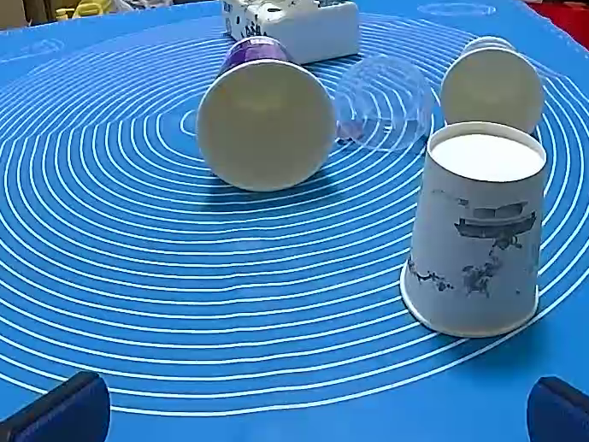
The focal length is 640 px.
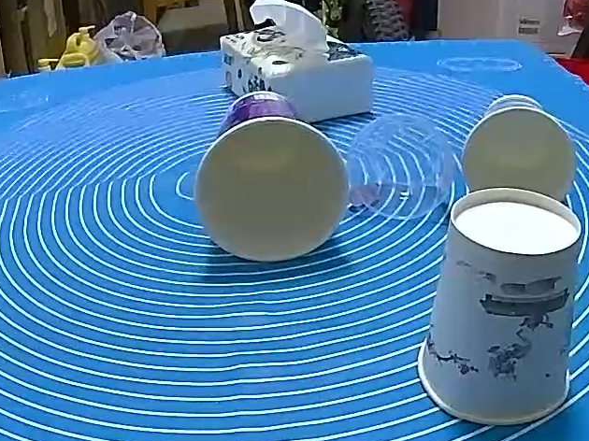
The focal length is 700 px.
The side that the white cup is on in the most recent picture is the right.
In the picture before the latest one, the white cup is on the right.
